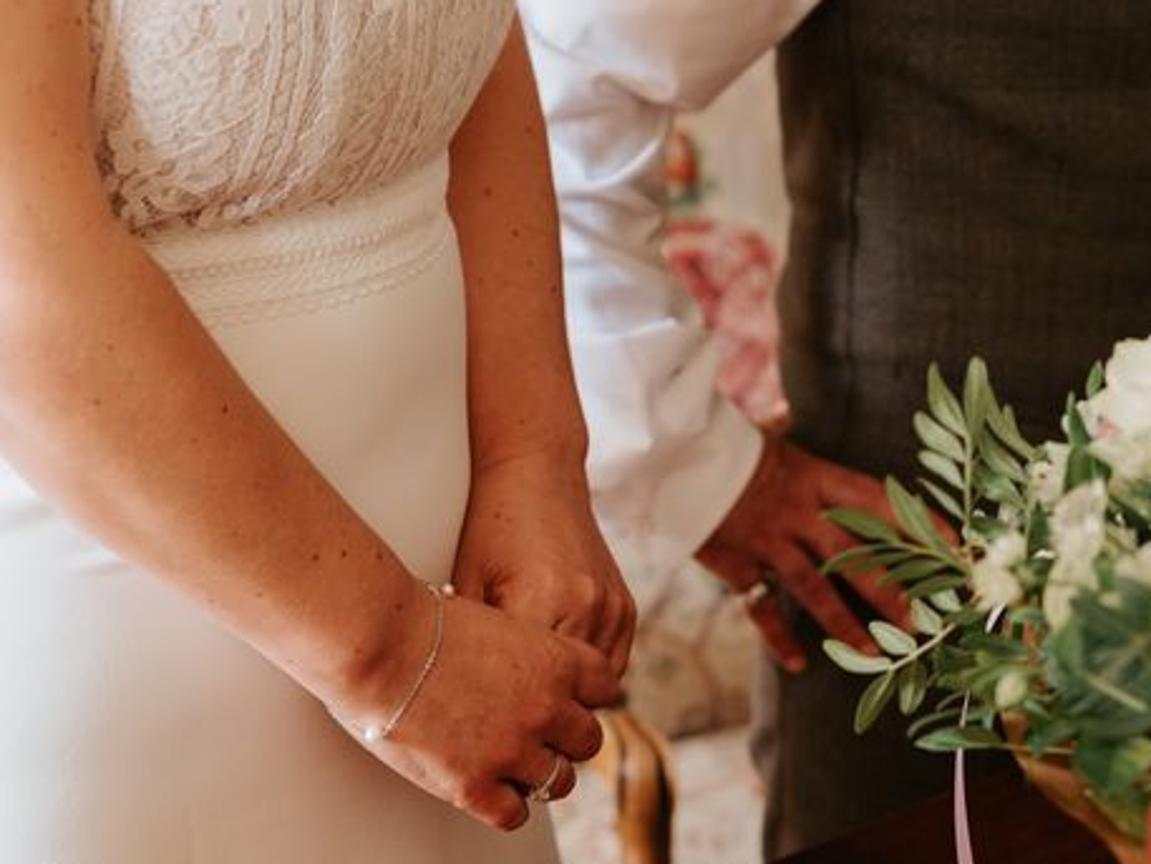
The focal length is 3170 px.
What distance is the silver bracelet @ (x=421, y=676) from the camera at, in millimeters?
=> 1160 mm
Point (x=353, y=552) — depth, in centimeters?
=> 113.6 cm
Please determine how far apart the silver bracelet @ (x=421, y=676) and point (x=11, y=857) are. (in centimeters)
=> 16.6 cm
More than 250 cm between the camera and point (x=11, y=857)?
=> No
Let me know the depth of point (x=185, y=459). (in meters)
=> 1.090 m
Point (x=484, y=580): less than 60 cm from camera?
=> No
